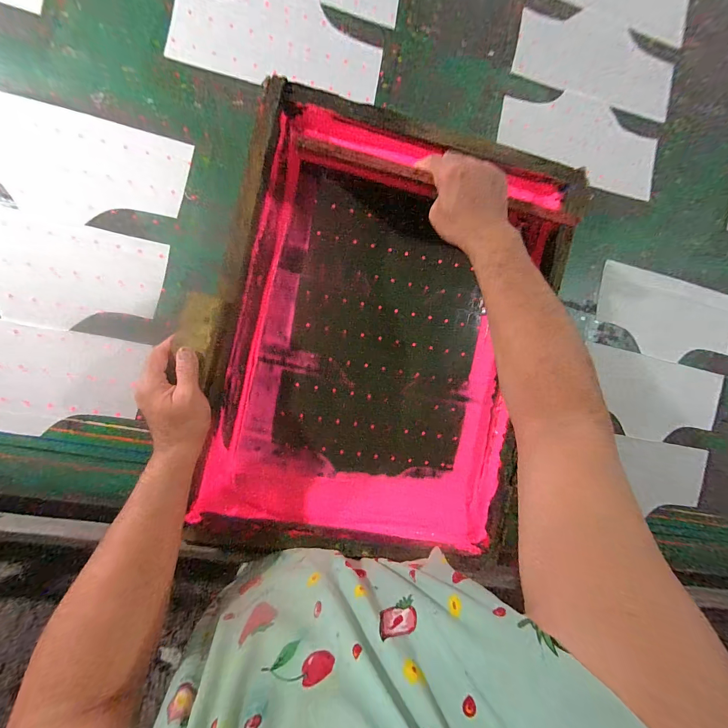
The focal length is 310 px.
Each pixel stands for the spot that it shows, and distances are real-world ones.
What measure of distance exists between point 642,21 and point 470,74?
0.38 meters

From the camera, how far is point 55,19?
1.460 ft

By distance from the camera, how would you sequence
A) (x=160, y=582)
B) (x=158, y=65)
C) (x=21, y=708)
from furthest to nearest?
(x=158, y=65)
(x=160, y=582)
(x=21, y=708)

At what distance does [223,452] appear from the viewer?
0.48 metres

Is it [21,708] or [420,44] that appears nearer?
[21,708]

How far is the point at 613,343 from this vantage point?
580 mm

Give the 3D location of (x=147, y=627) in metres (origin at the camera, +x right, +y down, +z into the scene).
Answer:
(-0.216, 0.262, 0.313)

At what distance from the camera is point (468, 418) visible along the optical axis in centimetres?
53.5

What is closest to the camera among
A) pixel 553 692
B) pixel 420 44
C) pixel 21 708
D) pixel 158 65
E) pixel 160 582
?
pixel 553 692

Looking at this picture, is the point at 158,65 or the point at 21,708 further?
the point at 158,65

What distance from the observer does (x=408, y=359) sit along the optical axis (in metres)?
0.52

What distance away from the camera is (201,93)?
0.47m

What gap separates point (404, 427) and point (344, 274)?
271mm

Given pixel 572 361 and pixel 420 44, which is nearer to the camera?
pixel 572 361

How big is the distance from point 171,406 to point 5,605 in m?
1.07

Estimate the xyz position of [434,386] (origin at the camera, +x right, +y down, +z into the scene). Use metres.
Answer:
(0.118, 0.038, 0.528)

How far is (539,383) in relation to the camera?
0.33 metres

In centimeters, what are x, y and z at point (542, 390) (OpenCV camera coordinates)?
(18.5, 2.7, 32.6)

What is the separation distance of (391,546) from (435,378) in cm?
27.7

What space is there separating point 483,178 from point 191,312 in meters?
0.40

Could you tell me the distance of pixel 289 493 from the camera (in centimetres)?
49.6

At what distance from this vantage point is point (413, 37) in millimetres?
519

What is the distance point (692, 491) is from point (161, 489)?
0.92 metres
